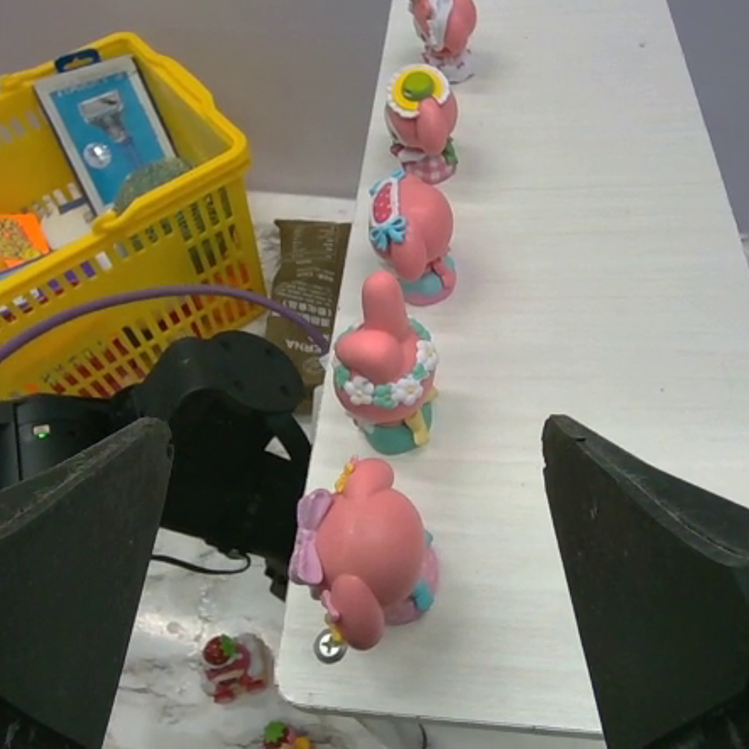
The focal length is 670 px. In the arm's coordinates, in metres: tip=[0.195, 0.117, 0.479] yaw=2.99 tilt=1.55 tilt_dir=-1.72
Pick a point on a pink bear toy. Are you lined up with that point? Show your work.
Pink bear toy: at (366, 562)
Going straight down, the gripper lands at: (409, 605)
Error right in the picture ≈ -0.009 m
Error up in the picture ≈ -0.003 m
Picture right, in the arm's axes = (cos(yaw), sin(yaw)) = (cos(2.99), sin(2.99)) = (-0.989, 0.151)
Picture up, in the arm's axes = (-sin(yaw), cos(yaw)) = (-0.151, -0.989)
Move = error right * picture right + error up * picture up = -0.009 * (-0.989, 0.151) + (-0.003) * (-0.151, -0.989) = (0.009, 0.002) m
New position = tip + move = (0.195, 0.117) + (0.009, 0.002) = (0.204, 0.119) m
Distance to move = sqrt(0.009^2 + 0.002^2) = 0.009 m
Lined up (within 0.02 m)? 0.009 < 0.02, so yes
